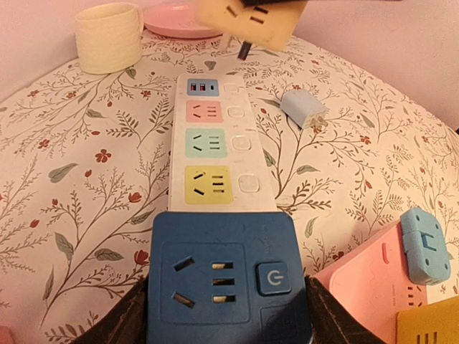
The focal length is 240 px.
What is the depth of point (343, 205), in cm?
21.9
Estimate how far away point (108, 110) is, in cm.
25.8
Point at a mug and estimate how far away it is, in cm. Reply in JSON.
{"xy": [109, 30], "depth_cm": 25.7}
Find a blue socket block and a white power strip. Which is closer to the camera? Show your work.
Blue socket block: at (224, 287), depth ≈ 7.9 cm
White power strip: at (219, 175), depth ≈ 18.4 cm
Depths: 7.9 < 18.4
Closer: blue socket block
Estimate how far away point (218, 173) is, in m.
0.18
